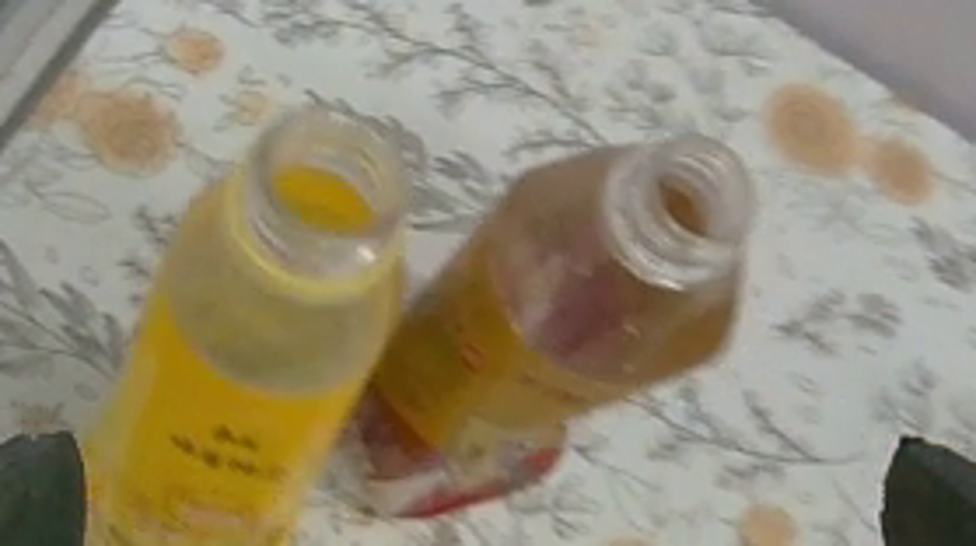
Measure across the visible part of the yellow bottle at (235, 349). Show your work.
Real size: about 4.2 cm
Endpoints: (147, 305), (351, 407)
Apparent size = sqrt((351 - 147)^2 + (407 - 305)^2) = 228 px
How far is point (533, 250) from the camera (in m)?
0.306
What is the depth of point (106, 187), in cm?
43.4
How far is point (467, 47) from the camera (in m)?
0.496
